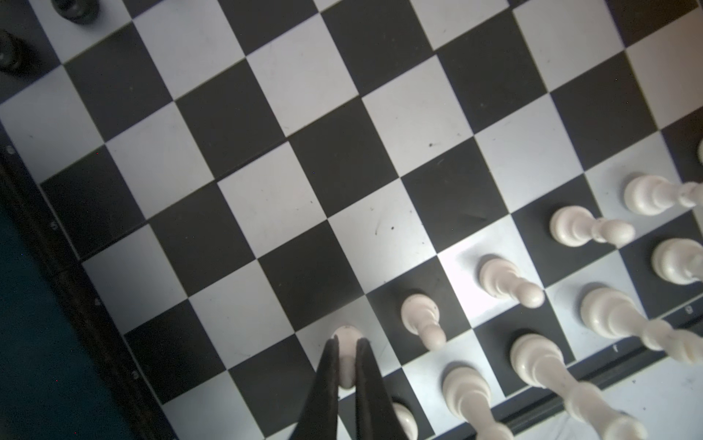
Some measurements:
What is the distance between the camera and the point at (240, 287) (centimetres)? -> Around 11.1 centimetres.
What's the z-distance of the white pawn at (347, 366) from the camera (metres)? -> Around 0.090 metres.
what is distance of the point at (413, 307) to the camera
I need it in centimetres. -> Around 10.4 centimetres.
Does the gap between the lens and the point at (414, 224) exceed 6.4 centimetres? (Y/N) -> Y.
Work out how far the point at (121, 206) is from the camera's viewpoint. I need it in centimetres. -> Around 10.9 centimetres.
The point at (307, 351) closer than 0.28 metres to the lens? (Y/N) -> Y.
